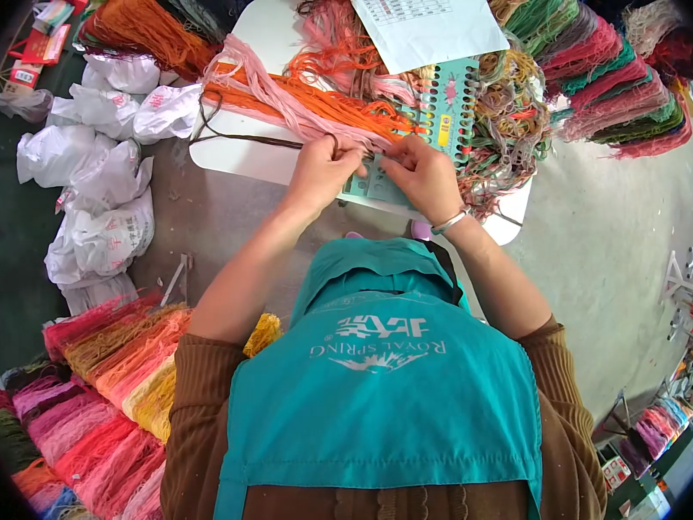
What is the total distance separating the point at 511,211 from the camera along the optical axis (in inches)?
13.92

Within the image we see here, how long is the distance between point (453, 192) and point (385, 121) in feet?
0.464

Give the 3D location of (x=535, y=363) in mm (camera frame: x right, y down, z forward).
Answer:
(220, 123, 237)

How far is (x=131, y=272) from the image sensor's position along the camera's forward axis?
1.479 metres

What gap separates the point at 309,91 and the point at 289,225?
8.50 inches

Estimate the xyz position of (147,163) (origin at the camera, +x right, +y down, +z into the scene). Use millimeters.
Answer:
(-1300, -613, 1289)

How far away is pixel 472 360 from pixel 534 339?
161mm

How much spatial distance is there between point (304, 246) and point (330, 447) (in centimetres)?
119.0

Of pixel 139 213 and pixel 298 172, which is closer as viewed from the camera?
pixel 298 172

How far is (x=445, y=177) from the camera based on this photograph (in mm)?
294

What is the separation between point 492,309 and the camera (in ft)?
1.004

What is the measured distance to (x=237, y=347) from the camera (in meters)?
0.318

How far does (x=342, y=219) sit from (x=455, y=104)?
99.7 cm

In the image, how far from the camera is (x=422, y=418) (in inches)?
5.74

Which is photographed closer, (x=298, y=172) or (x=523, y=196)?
(x=298, y=172)

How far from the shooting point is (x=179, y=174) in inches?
54.88

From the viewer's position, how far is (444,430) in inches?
5.39

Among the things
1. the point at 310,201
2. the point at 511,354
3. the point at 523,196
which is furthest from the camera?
the point at 523,196

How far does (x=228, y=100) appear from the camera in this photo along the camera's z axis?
356mm

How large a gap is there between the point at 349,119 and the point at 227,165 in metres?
0.209

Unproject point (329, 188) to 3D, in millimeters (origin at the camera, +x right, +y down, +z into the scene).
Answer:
(-20, -82, 297)

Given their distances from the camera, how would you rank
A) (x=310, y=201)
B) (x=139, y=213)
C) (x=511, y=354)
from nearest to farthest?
(x=511, y=354) < (x=310, y=201) < (x=139, y=213)

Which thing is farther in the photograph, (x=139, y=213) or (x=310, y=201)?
(x=139, y=213)
